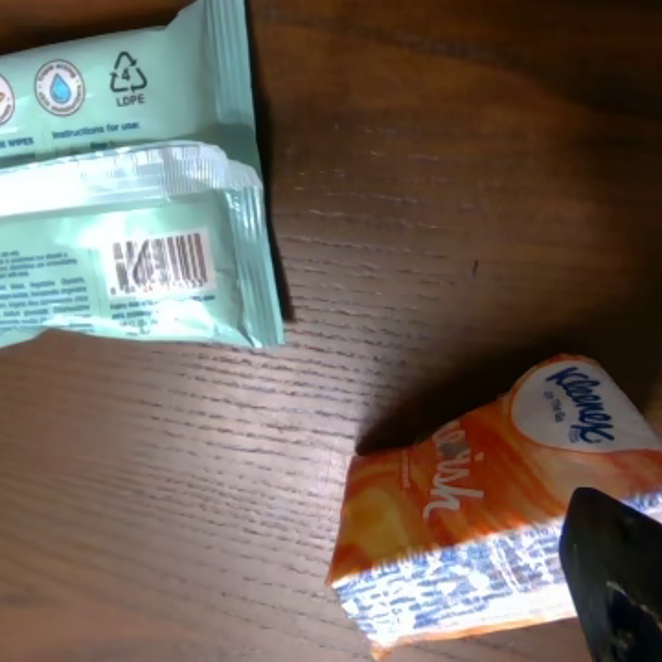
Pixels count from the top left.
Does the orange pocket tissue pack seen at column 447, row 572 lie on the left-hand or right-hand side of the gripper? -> right
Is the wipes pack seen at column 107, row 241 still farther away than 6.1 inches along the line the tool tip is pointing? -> No
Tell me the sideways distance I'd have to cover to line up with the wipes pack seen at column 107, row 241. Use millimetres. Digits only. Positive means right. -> -38
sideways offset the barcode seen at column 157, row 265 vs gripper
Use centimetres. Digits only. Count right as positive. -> -2.6
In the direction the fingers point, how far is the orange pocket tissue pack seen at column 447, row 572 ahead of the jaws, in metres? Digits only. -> 0.016
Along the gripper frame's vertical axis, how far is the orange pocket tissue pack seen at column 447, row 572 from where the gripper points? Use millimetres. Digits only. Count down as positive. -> 23
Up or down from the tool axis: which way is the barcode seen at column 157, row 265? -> up
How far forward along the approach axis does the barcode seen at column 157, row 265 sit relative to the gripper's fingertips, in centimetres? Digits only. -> 7.4
